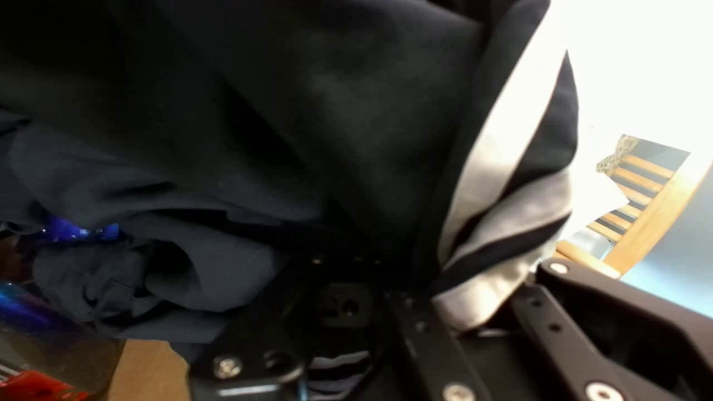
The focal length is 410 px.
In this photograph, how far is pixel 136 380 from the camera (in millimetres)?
362
